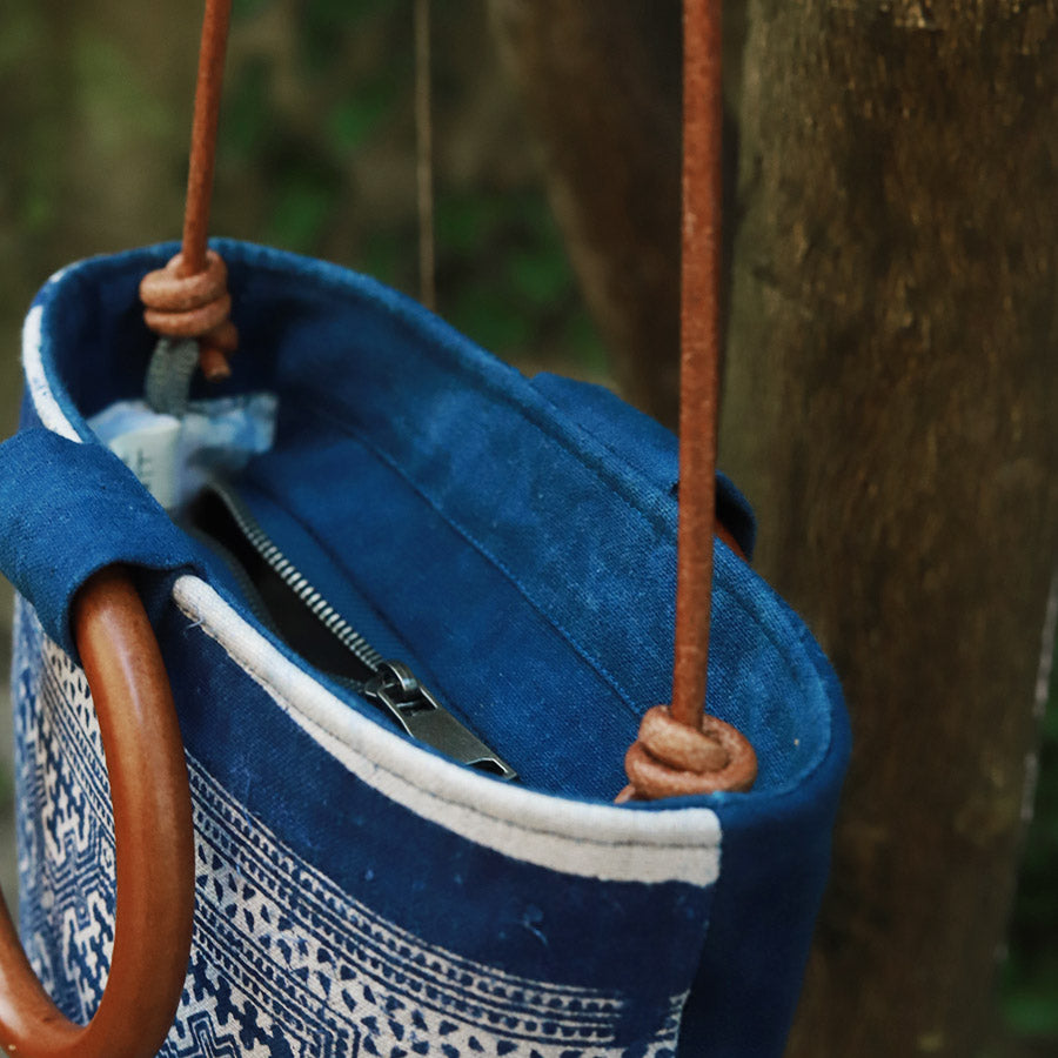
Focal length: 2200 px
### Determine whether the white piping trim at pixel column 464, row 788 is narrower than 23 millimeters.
Yes.

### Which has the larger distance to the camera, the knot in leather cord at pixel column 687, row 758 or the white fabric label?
the white fabric label

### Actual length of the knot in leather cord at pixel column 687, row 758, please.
About 25 millimeters.

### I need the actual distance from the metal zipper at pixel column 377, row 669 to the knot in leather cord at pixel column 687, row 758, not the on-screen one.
approx 115 millimeters

